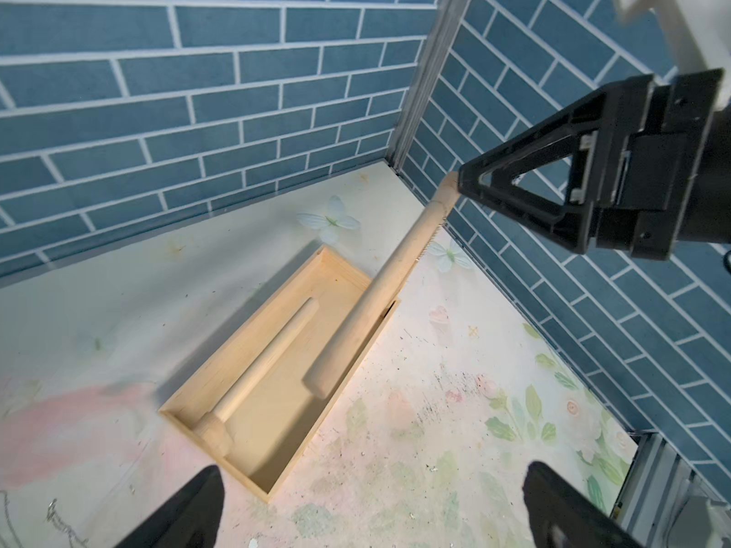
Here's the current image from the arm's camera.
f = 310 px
How far is the dowel bar near (387,280) from where the fingertips are?
Around 0.135 meters, I'd say.
